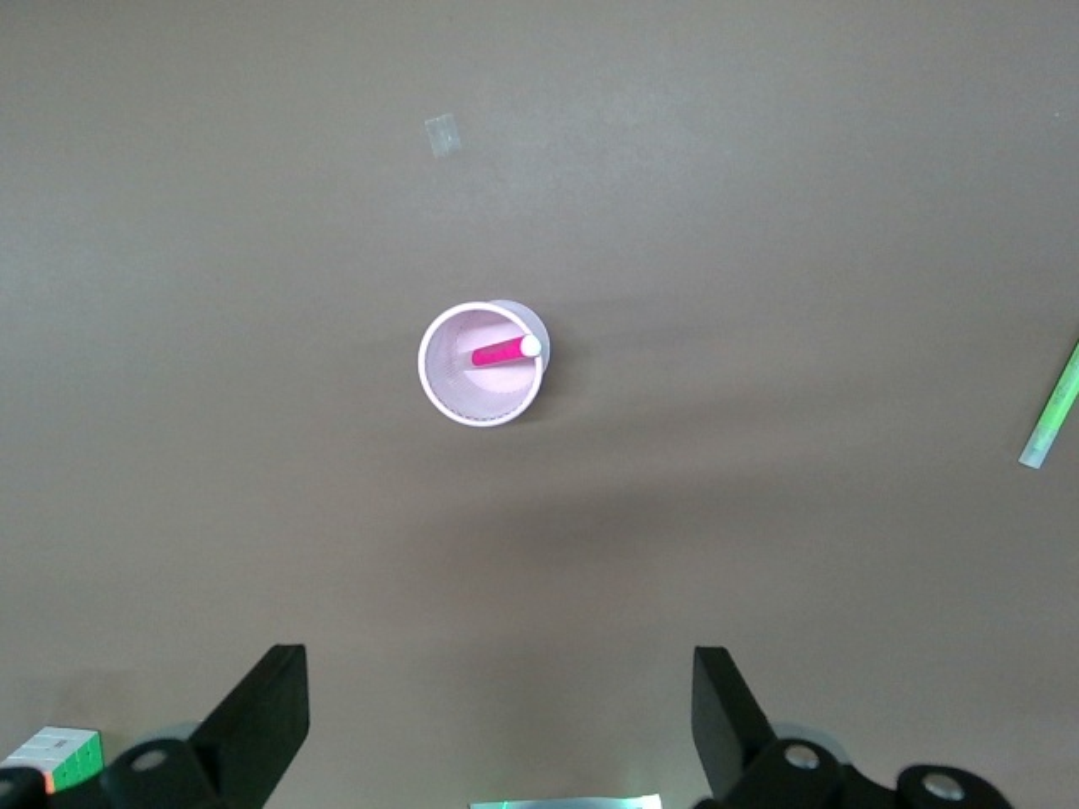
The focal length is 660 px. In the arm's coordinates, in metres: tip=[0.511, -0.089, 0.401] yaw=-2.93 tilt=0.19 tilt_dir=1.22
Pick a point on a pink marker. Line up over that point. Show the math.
Pink marker: at (526, 346)
Spot straight below the gripper: (581, 366)
Offset right in the image ≈ -0.031 m
Offset up in the image ≈ 0.034 m
Image right, in the arm's axes = (cos(yaw), sin(yaw)) = (cos(-2.93), sin(-2.93)) = (-0.978, -0.210)
Image up, in the arm's axes = (-sin(yaw), cos(yaw)) = (0.210, -0.978)
Move = offset right * image right + offset up * image up = -0.031 * (-0.978, -0.210) + 0.034 * (0.210, -0.978) = (0.037, -0.027) m
New position = tip + move = (0.511, -0.089) + (0.037, -0.027) = (0.548, -0.116) m
Length of the move = sqrt(0.037^2 + (-0.027)^2) = 0.046 m
Already lined up (within 0.02 m)? 0.046 >= 0.02, so no
